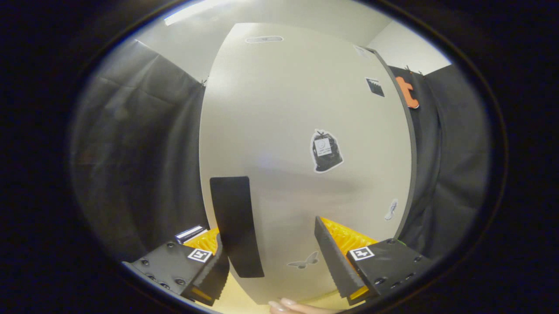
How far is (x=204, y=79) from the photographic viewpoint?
2.636 feet

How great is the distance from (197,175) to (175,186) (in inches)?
7.48

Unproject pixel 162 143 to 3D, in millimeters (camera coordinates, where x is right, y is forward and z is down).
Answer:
(-639, 555, -116)

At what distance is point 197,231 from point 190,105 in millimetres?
856

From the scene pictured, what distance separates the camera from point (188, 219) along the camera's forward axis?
0.690 metres

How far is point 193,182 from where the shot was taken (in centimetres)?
78.7

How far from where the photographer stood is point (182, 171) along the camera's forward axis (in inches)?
28.14

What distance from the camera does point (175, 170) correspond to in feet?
2.171

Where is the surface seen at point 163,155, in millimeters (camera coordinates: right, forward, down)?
(-639, 573, -42)

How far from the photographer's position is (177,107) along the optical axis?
62.8cm

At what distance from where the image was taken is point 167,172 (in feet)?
1.957

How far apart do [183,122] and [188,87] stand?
28.9cm

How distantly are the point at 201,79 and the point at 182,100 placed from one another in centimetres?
30.4

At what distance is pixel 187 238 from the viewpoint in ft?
1.263

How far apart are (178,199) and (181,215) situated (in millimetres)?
112

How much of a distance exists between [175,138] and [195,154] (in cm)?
20.2

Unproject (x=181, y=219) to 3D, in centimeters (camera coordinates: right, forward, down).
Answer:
(-61.4, 64.5, 39.5)

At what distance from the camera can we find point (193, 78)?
2.241 ft
